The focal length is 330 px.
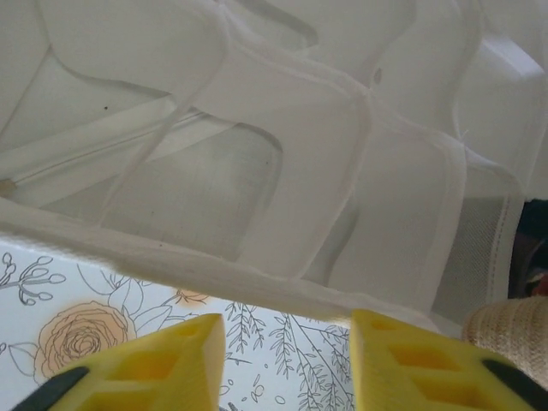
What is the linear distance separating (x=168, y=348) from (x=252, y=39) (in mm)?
177

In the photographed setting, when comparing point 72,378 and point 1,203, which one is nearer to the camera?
point 72,378

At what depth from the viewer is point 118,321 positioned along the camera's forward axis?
159 millimetres

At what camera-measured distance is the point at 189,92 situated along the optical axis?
182 mm

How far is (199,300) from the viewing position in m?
0.179

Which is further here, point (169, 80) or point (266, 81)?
point (266, 81)

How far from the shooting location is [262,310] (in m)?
0.197

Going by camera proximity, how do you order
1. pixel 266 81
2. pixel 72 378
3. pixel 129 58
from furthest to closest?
1. pixel 266 81
2. pixel 129 58
3. pixel 72 378

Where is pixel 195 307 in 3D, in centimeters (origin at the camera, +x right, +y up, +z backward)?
(-4.3, -5.4, -17.7)

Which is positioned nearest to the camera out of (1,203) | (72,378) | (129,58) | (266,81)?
(72,378)

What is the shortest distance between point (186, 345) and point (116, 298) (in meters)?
0.105

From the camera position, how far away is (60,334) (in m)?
0.148

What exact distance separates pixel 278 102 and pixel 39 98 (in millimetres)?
124

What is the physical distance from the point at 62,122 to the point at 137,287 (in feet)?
0.280

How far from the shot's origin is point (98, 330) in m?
0.155

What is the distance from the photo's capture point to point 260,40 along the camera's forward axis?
0.197 metres

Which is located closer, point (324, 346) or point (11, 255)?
point (11, 255)

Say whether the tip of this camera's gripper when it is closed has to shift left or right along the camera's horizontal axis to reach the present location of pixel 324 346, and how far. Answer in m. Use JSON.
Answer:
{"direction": "right", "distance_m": 0.029}

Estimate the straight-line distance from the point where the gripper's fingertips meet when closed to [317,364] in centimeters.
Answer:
13.9

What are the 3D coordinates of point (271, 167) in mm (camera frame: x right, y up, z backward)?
(-4, 24, -206)

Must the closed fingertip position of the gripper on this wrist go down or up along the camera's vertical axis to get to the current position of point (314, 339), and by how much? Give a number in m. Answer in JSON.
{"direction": "down", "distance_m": 0.051}

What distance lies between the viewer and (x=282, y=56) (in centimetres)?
20.2

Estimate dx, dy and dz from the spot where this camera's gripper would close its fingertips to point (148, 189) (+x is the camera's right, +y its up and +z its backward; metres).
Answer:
(-0.068, 0.043, -0.077)

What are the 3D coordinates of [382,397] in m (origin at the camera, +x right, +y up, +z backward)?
(0.020, -0.035, -0.061)

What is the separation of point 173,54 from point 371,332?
169 millimetres

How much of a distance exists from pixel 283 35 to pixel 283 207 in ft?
0.364

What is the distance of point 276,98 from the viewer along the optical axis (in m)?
0.207
